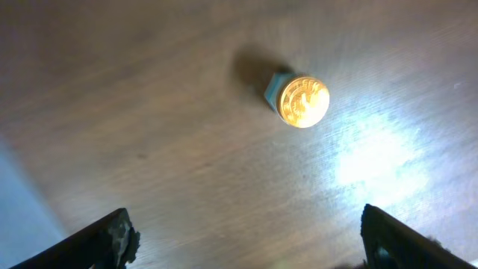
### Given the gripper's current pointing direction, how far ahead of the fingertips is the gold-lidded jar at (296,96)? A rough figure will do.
10 cm

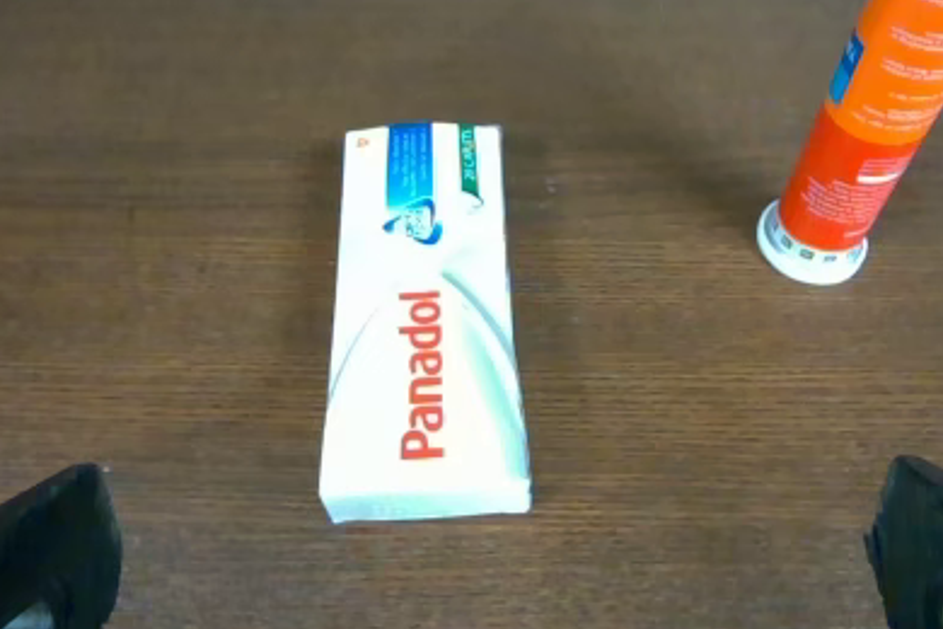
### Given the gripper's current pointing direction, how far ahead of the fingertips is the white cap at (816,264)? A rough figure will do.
15 cm

